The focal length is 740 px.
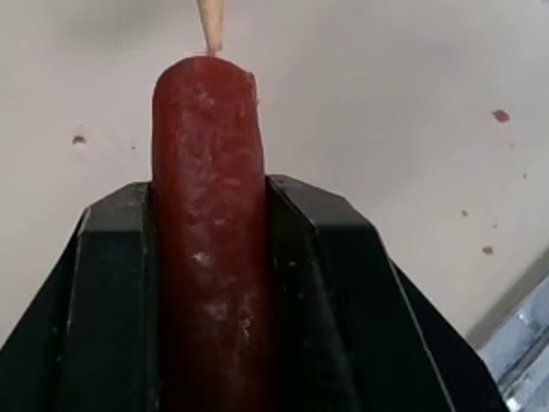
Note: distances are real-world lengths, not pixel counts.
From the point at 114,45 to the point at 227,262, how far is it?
5.98 inches

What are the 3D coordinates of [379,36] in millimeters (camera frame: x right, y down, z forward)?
(34, -56, 242)

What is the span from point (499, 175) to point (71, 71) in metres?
0.13

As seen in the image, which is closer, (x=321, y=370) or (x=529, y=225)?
(x=321, y=370)

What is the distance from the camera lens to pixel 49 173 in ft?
0.63

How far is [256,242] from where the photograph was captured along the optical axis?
0.09m

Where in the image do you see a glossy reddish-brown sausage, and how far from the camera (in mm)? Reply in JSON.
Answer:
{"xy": [214, 257], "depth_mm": 84}

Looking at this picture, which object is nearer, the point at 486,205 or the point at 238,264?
the point at 238,264

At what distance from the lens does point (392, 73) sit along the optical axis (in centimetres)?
23.4

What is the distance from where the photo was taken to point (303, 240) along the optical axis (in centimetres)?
7.7

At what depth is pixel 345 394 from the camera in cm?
6.4

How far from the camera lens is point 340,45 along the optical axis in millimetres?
235

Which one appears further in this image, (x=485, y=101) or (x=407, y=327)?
(x=485, y=101)

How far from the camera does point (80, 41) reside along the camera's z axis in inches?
8.60

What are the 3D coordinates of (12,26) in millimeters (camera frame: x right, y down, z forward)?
(-82, -56, 216)

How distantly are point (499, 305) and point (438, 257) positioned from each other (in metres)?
0.02

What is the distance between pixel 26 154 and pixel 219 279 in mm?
130

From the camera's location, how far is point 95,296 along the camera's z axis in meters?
0.07
